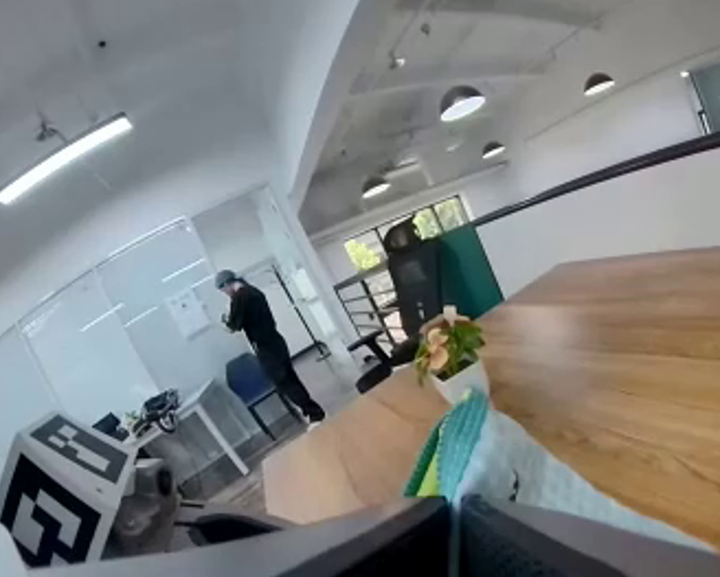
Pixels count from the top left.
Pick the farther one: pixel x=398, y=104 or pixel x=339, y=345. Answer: pixel x=398, y=104
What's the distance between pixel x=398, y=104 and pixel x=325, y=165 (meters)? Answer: 1.52 m
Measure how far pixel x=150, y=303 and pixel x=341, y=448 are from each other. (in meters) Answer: 3.53 m
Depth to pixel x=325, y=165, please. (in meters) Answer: 5.46 m
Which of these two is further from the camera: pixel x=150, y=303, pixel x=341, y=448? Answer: pixel x=150, y=303
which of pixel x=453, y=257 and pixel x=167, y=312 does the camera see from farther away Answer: pixel x=167, y=312
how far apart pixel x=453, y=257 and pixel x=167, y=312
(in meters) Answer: 3.08 m
